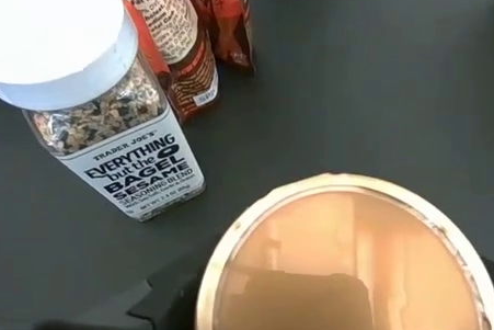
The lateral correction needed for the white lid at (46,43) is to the left.
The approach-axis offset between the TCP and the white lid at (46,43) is 0.8 cm.
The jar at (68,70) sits 8.9 cm from the gripper's fingertips.
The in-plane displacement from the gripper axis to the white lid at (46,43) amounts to 7.8 cm to the left and 6.0 cm up.
